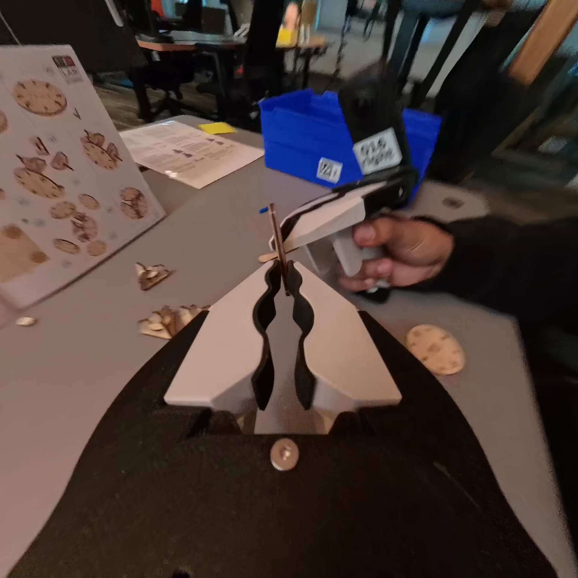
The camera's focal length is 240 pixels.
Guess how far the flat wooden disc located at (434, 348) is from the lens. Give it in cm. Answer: 23.9 centimetres
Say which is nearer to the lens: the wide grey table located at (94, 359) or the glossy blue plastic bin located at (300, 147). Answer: the wide grey table
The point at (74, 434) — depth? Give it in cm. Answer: 16.2 centimetres
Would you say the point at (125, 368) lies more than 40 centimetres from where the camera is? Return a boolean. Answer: false
